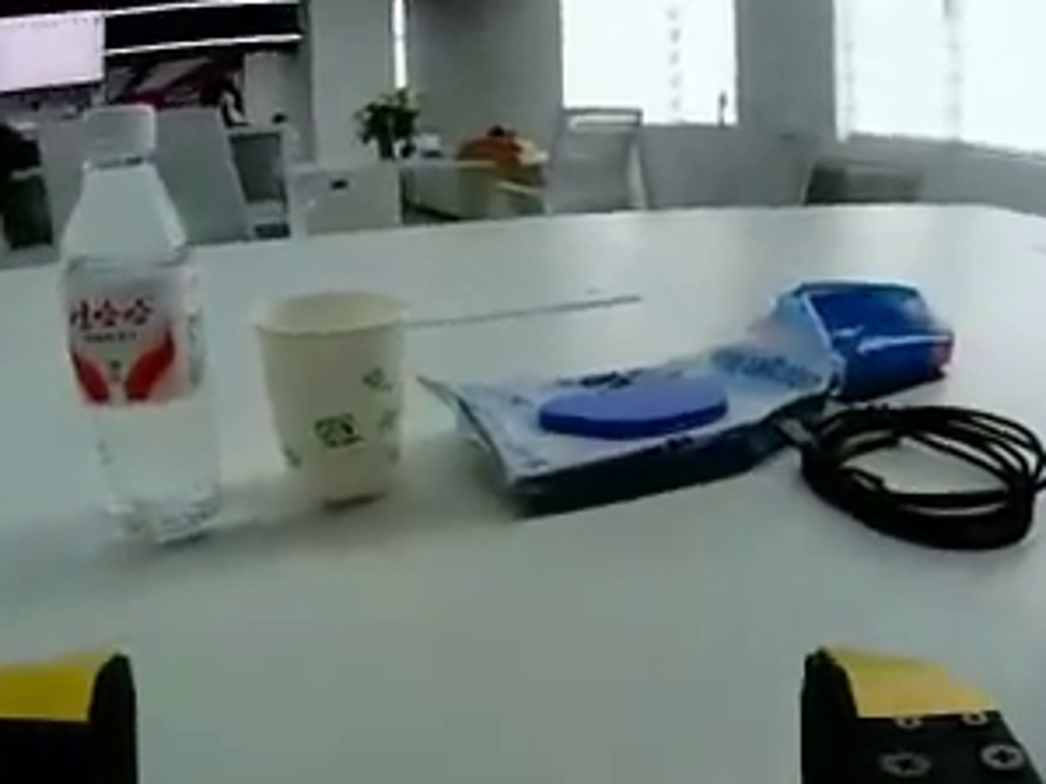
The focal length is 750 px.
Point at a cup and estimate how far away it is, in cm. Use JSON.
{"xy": [334, 348], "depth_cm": 29.1}
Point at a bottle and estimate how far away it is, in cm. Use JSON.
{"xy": [131, 278], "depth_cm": 25.2}
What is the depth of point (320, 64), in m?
5.589
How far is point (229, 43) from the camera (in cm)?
547.5
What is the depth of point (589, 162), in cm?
283.1
